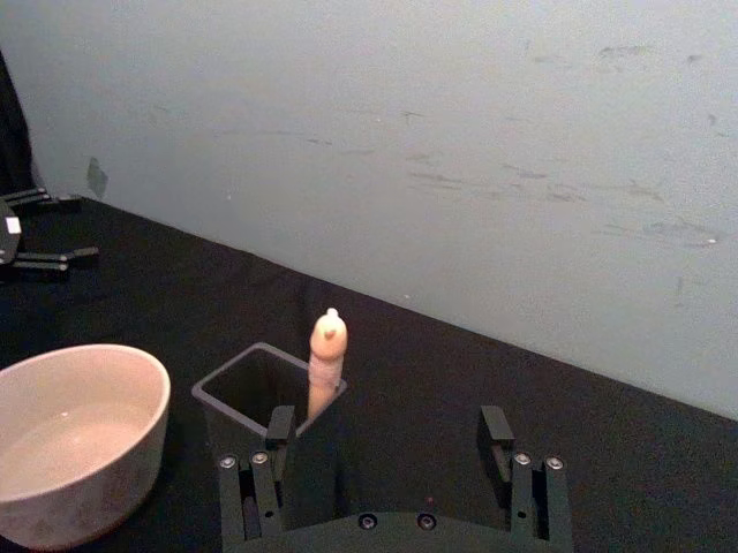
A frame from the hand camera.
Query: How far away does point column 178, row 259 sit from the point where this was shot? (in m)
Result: Approx. 0.621 metres
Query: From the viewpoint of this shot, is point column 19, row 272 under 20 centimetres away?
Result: No
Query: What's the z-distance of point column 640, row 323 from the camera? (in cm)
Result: Approx. 41.3 centimetres
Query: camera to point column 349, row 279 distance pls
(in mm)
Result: Approx. 577 millimetres
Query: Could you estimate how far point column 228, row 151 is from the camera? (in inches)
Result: Approx. 23.8 inches
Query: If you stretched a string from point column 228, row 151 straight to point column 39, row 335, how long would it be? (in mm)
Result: Approx. 309 millimetres
